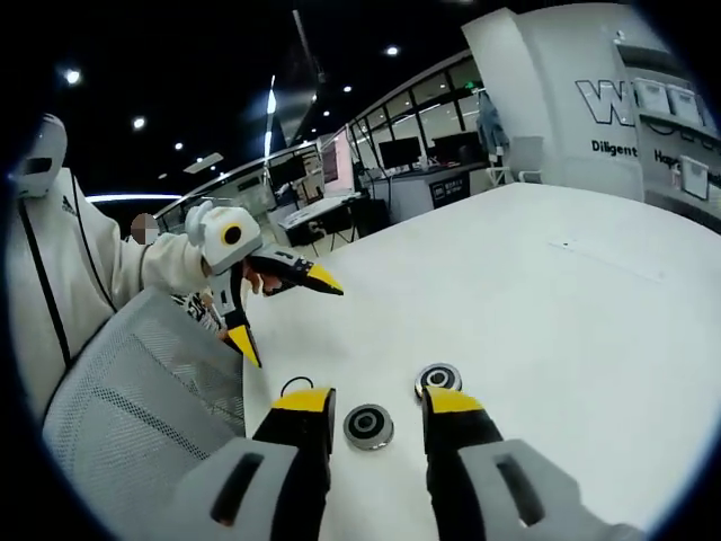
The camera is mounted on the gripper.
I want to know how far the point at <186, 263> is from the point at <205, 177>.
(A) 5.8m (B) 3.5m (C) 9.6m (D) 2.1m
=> A
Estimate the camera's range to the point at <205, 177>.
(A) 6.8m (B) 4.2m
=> B
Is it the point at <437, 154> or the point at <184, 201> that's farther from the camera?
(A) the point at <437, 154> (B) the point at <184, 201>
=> B
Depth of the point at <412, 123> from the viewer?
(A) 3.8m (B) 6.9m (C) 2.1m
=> A
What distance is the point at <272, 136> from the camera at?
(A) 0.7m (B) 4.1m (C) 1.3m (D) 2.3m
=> B
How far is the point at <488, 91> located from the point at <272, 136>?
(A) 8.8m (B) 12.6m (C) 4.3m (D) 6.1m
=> C
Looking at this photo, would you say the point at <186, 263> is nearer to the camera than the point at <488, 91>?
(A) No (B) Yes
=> B
